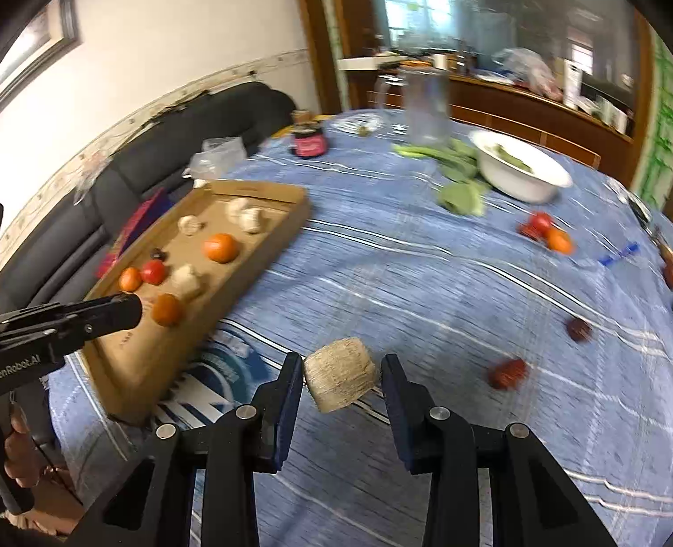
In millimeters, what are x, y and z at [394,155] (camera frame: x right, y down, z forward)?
(95, -195, 414)

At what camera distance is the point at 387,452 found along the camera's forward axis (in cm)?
14.4

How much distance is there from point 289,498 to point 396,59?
1318 mm

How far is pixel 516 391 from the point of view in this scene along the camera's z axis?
5.96 inches

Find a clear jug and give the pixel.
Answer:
(426, 107)

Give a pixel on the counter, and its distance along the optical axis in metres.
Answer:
[432, 294], 0.219 metres

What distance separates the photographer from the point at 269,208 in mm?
346

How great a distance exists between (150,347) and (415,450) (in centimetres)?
26.5

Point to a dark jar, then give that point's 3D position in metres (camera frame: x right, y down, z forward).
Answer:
[308,143], at (-0.048, -0.224, 0.430)

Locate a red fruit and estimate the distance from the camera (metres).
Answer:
[506,374], 0.149 metres

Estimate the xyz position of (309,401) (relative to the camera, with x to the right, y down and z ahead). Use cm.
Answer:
(-1.9, 8.9, 17.5)

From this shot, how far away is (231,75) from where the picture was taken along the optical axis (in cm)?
108.6

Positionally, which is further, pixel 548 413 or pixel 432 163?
pixel 432 163

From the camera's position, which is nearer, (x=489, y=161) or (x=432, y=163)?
(x=489, y=161)

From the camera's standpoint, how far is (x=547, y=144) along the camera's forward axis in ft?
1.964

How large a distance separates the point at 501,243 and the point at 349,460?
0.799ft

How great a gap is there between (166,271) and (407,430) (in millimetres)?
325

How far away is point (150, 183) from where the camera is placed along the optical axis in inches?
35.06

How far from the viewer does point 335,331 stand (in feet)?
0.696

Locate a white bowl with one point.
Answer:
[521,172]

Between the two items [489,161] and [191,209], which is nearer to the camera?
[489,161]

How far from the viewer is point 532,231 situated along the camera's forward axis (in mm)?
241
